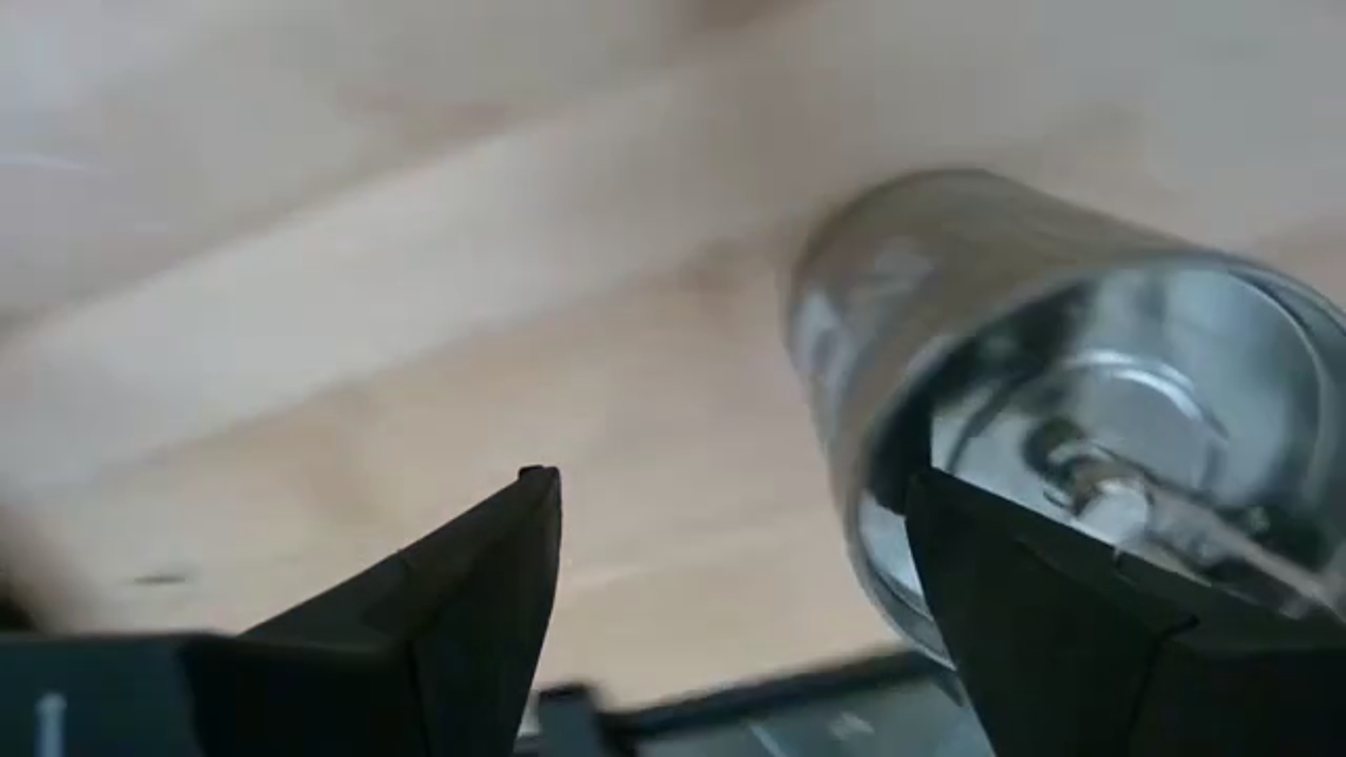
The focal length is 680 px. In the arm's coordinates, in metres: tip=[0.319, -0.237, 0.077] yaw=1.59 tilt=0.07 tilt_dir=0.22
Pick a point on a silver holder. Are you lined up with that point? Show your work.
Silver holder: pixel (1052, 400)
Where the gripper would land: (711, 327)
Error right in the picture ≈ 0.048 m
Error up in the picture ≈ 0.016 m, ignoring height (the point only appears below the landing spot because of the viewpoint)
Picture right, in the arm's axes = (cos(yaw), sin(yaw)) = (cos(1.59), sin(1.59)) = (-0.019, 1.000)
Picture up, in the arm's axes = (-sin(yaw), cos(yaw)) = (-1.000, -0.019)
Move = error right × picture right + error up × picture up = 0.048 × (-0.019, 1.000) + 0.016 × (-1.000, -0.019) = (-0.017, 0.048) m
Goal = tip + move = (0.319, -0.237) + (-0.017, 0.048) = (0.302, -0.189) m
Length of the move = √((-0.017)² + 0.048²) = 0.051 m
Lined up (within 0.02 m)? 0.051 ≥ 0.02, so no
